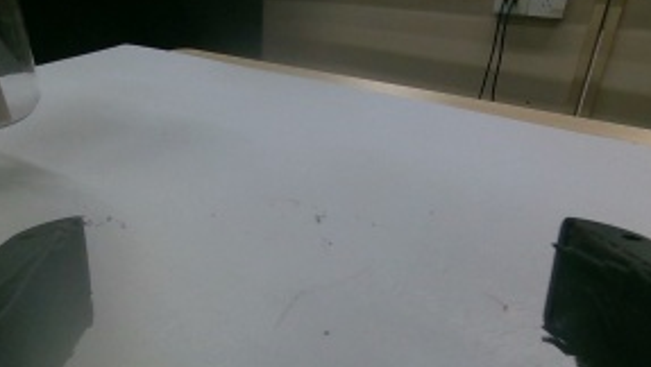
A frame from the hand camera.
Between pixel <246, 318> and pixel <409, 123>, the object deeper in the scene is pixel <409, 123>.
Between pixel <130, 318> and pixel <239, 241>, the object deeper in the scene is pixel <239, 241>.
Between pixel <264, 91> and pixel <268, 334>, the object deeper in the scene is pixel <264, 91>.
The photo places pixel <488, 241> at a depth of 25.9 cm.
